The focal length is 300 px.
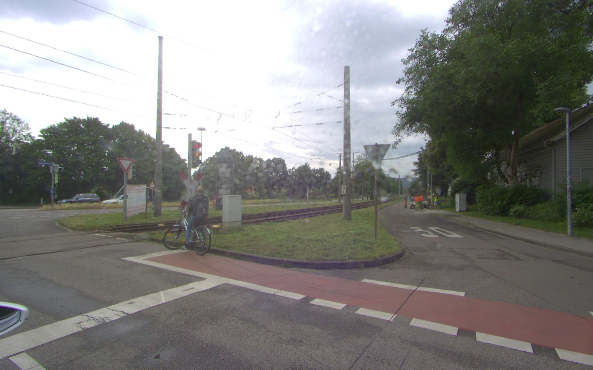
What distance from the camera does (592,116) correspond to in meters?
17.2

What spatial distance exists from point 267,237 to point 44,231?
973 cm

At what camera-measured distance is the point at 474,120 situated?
18.7 m

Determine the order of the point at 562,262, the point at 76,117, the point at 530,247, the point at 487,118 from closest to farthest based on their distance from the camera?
the point at 562,262 < the point at 530,247 < the point at 487,118 < the point at 76,117

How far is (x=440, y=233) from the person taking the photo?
13.2 m

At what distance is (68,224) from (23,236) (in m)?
3.15

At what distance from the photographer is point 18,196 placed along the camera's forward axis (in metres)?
47.8

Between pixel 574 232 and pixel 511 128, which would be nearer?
pixel 574 232

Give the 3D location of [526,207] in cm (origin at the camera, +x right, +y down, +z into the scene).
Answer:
(1333, 92, 1763)

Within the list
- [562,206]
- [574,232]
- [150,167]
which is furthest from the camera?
[150,167]

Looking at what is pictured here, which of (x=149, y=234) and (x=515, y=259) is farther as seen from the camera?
(x=149, y=234)

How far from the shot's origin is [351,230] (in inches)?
479

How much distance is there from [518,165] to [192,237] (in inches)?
882

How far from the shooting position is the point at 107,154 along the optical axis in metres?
53.1

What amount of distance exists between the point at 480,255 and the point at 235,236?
6930 millimetres

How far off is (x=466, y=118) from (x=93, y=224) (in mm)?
22018

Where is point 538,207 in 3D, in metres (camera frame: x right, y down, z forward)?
(13.91, 0.94, 17.48)

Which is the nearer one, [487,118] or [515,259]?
[515,259]

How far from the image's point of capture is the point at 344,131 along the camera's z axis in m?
18.0

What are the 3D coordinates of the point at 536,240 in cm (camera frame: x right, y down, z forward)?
(818, 164, 1034)

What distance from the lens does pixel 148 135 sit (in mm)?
58597

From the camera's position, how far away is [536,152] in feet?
68.7

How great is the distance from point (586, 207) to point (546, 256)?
316 inches
